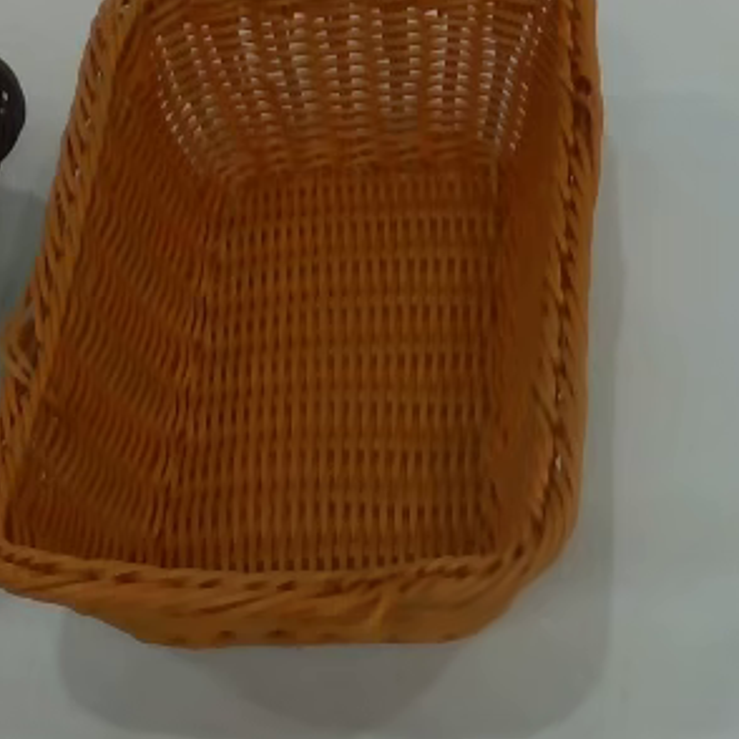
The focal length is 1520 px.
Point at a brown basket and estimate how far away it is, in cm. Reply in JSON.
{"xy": [292, 416], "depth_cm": 56.5}
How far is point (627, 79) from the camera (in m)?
0.634
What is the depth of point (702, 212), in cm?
59.4
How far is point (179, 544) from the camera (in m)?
0.543
